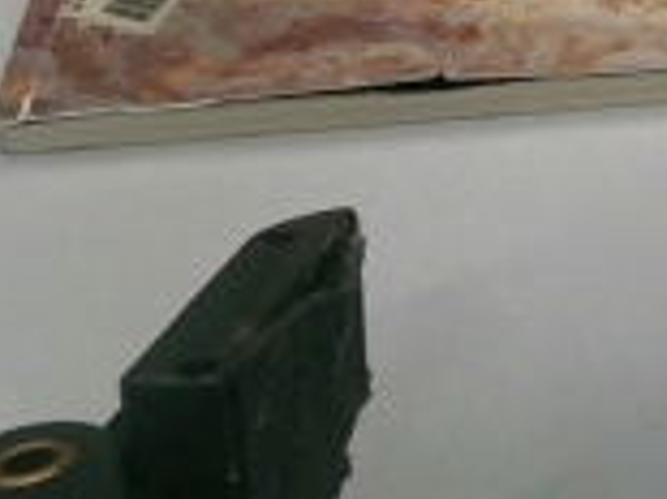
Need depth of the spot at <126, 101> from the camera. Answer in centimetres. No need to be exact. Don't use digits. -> eighteen centimetres
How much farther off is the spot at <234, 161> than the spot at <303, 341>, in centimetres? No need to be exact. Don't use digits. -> nine centimetres
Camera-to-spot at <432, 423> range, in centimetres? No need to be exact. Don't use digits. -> thirteen centimetres
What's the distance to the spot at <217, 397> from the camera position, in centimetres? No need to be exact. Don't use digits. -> seven centimetres
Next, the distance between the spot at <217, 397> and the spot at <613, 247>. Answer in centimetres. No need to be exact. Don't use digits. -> nine centimetres
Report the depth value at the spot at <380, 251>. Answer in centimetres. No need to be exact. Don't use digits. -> fifteen centimetres
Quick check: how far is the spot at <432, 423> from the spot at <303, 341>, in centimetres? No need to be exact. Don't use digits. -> six centimetres
